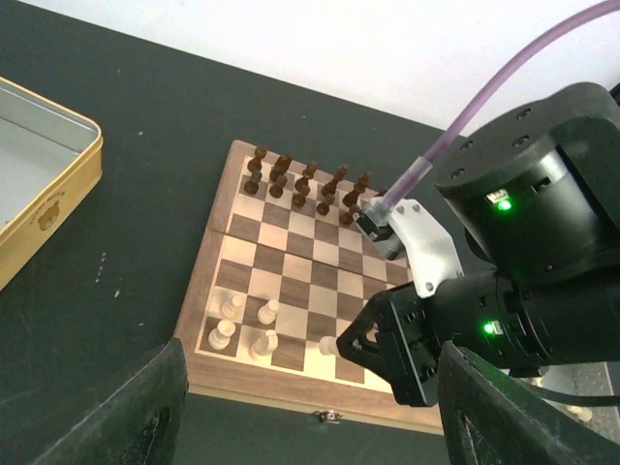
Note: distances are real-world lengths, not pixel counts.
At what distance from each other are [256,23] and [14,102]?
1.168 ft

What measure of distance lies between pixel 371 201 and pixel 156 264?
218 millimetres

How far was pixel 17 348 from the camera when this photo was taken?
0.906 ft

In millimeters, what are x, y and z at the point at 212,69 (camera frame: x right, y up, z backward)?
(-147, 247, -562)

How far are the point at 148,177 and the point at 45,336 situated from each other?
0.19 meters

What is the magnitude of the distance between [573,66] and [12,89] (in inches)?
34.78

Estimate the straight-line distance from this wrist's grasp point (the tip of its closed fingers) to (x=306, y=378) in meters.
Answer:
0.25

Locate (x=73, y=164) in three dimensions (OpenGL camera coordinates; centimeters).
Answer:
(-20.0, 6.0, -31.6)

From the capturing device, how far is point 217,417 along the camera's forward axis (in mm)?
305

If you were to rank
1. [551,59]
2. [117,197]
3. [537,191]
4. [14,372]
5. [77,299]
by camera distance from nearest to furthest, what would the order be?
[537,191]
[14,372]
[77,299]
[117,197]
[551,59]

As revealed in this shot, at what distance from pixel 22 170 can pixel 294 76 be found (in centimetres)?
44.4

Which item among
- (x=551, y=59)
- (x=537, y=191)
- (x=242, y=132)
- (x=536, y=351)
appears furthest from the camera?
(x=551, y=59)

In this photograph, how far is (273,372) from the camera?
0.32 meters

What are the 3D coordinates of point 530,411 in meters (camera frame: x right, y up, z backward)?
(0.035, -0.028, -0.060)

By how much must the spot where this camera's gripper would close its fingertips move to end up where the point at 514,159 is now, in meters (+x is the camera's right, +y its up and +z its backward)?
(0.071, 0.060, -0.036)

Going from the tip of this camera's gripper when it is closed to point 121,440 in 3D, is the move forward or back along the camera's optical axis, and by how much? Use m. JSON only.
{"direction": "back", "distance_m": 0.029}

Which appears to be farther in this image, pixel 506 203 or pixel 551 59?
pixel 551 59

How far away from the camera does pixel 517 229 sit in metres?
0.14

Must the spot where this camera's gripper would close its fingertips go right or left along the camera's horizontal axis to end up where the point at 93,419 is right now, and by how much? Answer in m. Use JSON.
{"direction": "left", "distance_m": 0.034}

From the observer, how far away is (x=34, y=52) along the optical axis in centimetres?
44.3

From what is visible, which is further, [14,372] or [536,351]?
[14,372]

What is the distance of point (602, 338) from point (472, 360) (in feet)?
0.38

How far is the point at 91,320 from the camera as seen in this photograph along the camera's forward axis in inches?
12.07

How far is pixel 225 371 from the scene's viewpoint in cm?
30.3

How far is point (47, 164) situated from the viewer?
0.36 m

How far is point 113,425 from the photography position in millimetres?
63

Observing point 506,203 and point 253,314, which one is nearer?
point 506,203
